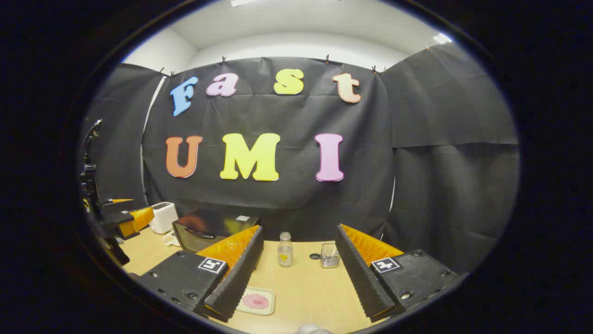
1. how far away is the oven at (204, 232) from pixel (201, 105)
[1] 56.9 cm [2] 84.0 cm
2
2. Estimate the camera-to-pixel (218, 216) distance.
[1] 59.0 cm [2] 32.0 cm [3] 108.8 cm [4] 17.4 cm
1
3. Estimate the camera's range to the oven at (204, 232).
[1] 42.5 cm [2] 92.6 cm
1
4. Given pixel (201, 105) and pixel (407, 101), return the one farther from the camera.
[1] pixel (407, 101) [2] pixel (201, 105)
2
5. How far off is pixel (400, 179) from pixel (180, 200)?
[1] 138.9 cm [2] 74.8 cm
1
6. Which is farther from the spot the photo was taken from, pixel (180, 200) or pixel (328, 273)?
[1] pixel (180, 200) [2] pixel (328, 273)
1
